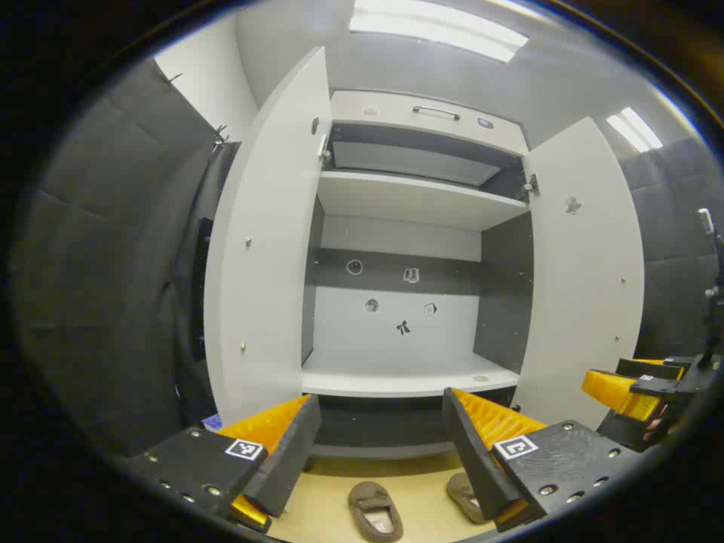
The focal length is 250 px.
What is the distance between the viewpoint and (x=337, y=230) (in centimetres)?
68.5

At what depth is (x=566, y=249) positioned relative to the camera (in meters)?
0.327

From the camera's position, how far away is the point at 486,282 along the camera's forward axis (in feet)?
2.085

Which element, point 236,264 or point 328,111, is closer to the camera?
point 236,264

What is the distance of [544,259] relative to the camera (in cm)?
39.5

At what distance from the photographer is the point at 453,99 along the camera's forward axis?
473mm

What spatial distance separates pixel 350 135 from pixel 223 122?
5.604 feet

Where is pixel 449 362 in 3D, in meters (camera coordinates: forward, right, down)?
(0.575, 0.231, 0.278)

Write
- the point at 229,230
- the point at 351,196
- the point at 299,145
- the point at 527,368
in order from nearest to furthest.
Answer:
the point at 229,230 → the point at 299,145 → the point at 527,368 → the point at 351,196

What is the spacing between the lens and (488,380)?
417 mm

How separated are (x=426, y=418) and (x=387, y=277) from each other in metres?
0.471

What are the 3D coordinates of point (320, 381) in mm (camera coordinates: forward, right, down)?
(417, -84, 240)

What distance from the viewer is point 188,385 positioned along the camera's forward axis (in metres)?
0.809

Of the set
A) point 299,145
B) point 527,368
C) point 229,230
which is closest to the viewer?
point 229,230

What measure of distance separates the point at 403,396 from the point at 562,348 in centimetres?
31.4

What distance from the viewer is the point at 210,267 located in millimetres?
142

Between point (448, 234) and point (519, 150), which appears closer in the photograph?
point (519, 150)

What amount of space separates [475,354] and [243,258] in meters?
0.699

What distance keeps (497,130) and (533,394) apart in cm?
72.4

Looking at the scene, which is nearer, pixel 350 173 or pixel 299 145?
pixel 299 145

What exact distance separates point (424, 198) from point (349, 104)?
0.340m

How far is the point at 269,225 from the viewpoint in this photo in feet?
0.758

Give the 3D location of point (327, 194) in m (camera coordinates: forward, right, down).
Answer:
(0.542, -0.083, -0.206)
